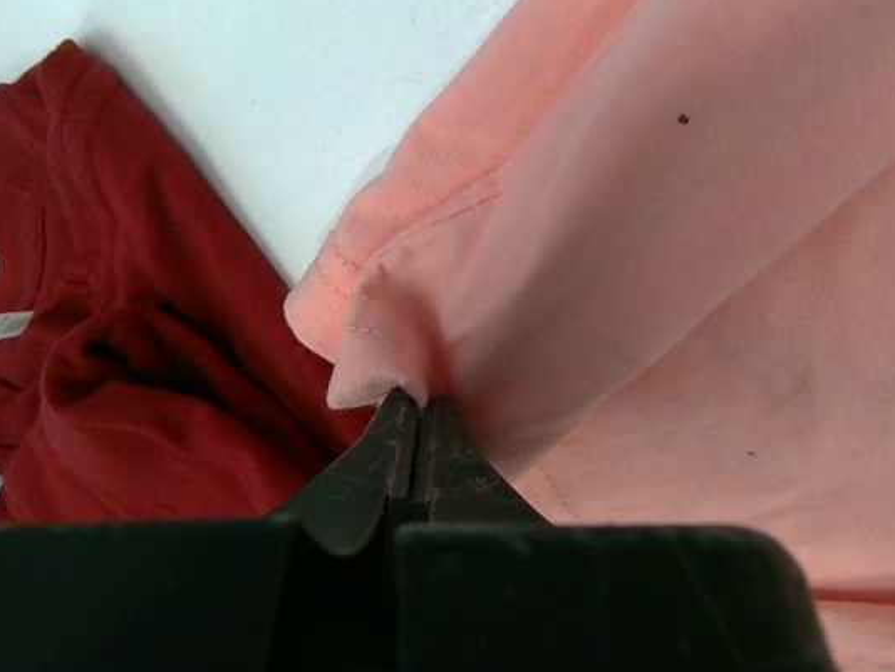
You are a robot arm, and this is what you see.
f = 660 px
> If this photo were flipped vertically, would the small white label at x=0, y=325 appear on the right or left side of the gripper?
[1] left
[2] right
1
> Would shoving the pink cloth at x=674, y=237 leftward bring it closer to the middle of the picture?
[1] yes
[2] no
1
